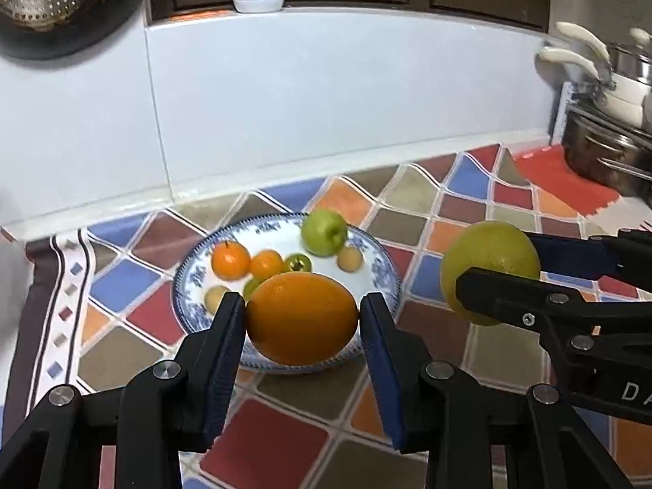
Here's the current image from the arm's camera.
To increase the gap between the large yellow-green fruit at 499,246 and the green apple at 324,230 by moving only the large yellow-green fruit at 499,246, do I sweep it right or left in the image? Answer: right
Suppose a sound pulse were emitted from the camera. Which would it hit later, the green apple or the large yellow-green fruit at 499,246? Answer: the green apple
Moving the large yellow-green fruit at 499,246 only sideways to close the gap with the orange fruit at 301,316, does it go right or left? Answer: left
